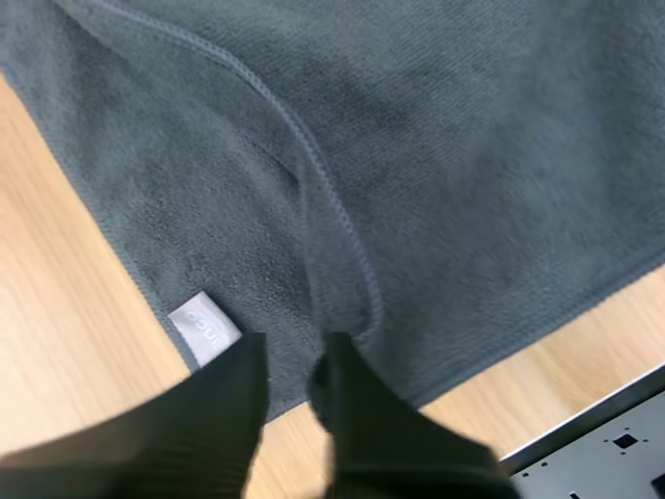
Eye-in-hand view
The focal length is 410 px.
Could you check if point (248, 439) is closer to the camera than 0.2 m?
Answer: Yes.
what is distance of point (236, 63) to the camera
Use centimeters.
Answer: Roughly 17.2 cm from the viewpoint.
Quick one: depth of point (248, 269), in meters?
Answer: About 0.184 m from the camera.
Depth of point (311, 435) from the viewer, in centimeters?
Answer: Close to 18.8 cm.
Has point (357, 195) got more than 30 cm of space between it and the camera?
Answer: No.
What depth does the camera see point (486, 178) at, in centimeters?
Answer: Depth: 18.3 cm.
